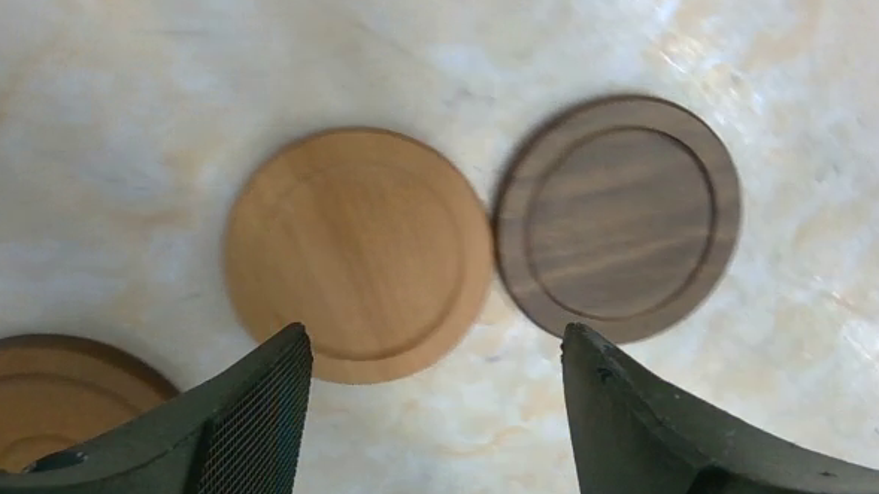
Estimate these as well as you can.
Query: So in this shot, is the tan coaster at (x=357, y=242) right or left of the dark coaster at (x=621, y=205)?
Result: left
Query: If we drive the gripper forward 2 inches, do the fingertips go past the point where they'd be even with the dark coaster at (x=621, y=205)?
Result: no
